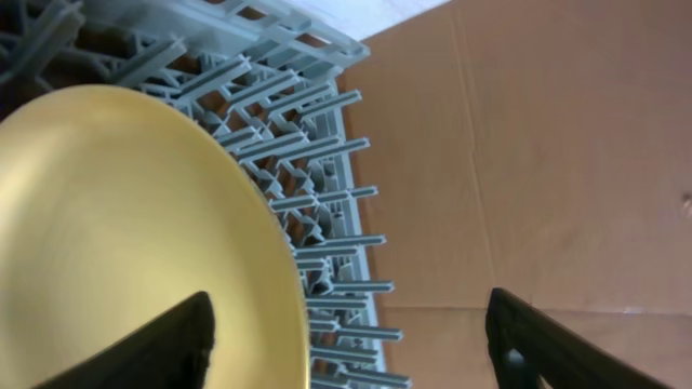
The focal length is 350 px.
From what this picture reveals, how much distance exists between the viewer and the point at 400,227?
1.642ft

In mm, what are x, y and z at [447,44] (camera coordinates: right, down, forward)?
(135, -191, 451)

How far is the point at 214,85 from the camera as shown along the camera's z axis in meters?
0.294

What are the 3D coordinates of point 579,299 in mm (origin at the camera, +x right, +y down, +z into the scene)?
(273, 123, 401)

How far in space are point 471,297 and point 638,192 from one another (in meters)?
0.219

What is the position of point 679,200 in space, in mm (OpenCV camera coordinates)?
(335, 7, 345)

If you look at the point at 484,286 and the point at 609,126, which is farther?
the point at 484,286

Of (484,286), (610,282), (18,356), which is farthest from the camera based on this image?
(484,286)

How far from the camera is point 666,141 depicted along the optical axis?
0.345m

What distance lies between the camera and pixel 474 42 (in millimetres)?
433

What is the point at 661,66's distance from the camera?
0.341 metres

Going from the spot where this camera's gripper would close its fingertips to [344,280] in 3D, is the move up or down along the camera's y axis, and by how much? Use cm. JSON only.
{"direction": "down", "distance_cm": 7.3}

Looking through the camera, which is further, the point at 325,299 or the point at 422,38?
the point at 422,38

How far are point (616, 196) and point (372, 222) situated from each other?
293mm

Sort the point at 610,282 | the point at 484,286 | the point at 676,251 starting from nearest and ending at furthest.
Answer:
the point at 676,251
the point at 610,282
the point at 484,286

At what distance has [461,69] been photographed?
0.443 m

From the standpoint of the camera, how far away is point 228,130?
0.319 metres

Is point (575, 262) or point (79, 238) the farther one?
point (575, 262)

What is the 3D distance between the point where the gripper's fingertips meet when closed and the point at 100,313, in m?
0.134

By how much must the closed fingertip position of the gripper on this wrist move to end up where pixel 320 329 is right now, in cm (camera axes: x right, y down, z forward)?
(-2.4, 11.6, 29.3)

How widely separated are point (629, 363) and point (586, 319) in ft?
0.201

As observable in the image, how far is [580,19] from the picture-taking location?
1.227 ft

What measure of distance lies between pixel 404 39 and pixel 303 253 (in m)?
0.320

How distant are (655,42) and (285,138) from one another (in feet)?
1.236

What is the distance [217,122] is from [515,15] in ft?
1.176

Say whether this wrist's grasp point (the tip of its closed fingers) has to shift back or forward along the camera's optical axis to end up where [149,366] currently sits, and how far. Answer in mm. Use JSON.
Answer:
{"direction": "back", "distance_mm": 29}

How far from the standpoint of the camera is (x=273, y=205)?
0.359 meters
